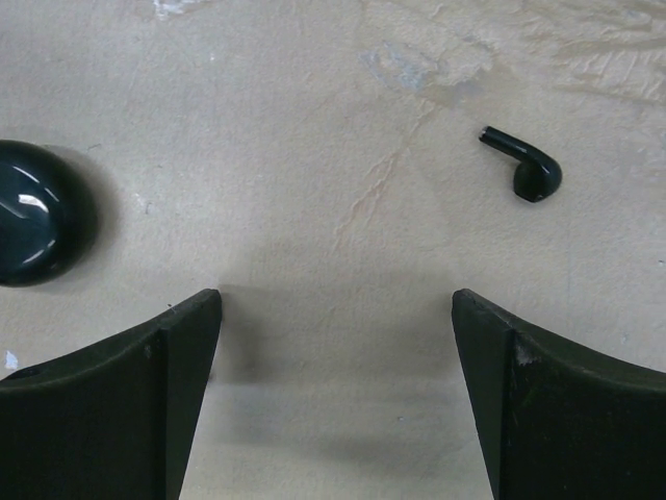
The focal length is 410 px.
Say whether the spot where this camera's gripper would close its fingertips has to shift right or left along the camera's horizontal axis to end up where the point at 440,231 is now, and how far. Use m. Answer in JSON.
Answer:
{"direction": "right", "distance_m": 0.039}

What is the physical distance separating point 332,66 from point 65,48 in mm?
94

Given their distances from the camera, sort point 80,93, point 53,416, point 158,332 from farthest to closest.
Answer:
point 80,93 > point 158,332 > point 53,416

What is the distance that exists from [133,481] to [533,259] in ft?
0.470

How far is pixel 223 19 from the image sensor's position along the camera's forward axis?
14.2 centimetres

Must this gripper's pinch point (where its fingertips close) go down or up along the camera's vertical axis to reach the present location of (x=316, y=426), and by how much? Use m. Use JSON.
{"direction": "down", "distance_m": 0.052}

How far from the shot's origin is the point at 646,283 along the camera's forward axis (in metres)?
0.156

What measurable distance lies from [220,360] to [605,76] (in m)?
0.177

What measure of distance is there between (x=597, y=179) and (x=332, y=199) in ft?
0.325

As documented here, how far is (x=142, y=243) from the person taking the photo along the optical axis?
0.151 metres

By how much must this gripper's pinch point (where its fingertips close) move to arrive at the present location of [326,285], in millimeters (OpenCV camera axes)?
(-4, -4, 4)

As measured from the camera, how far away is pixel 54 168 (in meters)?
0.132

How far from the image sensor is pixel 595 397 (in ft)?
0.219

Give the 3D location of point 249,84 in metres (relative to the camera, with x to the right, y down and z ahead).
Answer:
(-0.032, -0.061, 0.144)

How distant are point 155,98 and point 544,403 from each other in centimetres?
15.1

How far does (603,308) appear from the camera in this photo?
157mm

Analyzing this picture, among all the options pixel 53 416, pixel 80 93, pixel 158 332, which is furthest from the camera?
pixel 80 93

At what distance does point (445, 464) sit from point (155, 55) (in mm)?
190

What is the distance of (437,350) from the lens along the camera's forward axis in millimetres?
158

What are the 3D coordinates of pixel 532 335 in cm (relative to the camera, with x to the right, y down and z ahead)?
(4.6, 1.9, 9.8)

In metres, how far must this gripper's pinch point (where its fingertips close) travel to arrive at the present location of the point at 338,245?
0.020

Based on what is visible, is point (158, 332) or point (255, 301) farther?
point (255, 301)

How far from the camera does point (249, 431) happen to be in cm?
16.1

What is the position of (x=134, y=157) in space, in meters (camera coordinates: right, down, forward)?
(-0.074, -0.035, 0.147)

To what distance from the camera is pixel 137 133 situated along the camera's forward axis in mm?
146

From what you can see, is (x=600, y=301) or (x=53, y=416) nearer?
(x=53, y=416)
